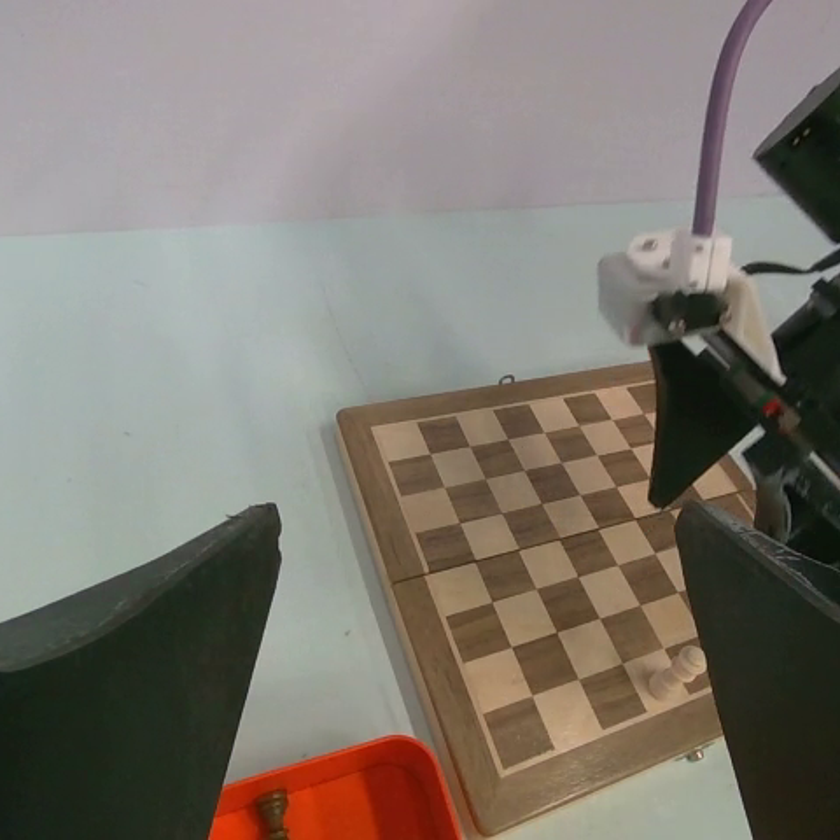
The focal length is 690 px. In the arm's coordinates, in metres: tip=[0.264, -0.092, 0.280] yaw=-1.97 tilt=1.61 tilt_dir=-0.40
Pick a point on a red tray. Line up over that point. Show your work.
Red tray: at (380, 788)
Going straight down, the gripper lands at: (383, 806)
Gap right in the image: about -0.002 m
Gap up in the image: about 0.008 m
Image right, in the arm's axes = (cos(yaw), sin(yaw)) = (cos(-1.97), sin(-1.97)) = (-0.389, -0.921)
Image up, in the arm's axes = (-sin(yaw), cos(yaw)) = (0.921, -0.389)
Move = gap right * image right + gap up * image up = -0.002 * (-0.389, -0.921) + 0.008 * (0.921, -0.389) = (0.008, -0.001) m
Goal = tip + move = (0.264, -0.092) + (0.008, -0.001) = (0.272, -0.093) m
Length of the move = sqrt(0.008^2 + (-0.001)^2) = 0.008 m
Already lined up (within 0.02 m)? 0.008 < 0.02, so yes
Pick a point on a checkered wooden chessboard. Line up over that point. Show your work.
Checkered wooden chessboard: at (532, 569)
Going straight down, the gripper lands at: (383, 806)
Gap right in the image: about 0.081 m
Gap up in the image: about 0.134 m
Image right, in the arm's axes = (cos(yaw), sin(yaw)) = (cos(-1.97), sin(-1.97)) = (-0.389, -0.921)
Image up, in the arm's axes = (-sin(yaw), cos(yaw)) = (0.921, -0.389)
Move = gap right * image right + gap up * image up = 0.081 * (-0.389, -0.921) + 0.134 * (0.921, -0.389) = (0.092, -0.127) m
Goal = tip + move = (0.264, -0.092) + (0.092, -0.127) = (0.356, -0.219) m
Length of the move = sqrt(0.092^2 + (-0.127)^2) = 0.157 m
Already lined up (within 0.02 m)? 0.157 >= 0.02, so no
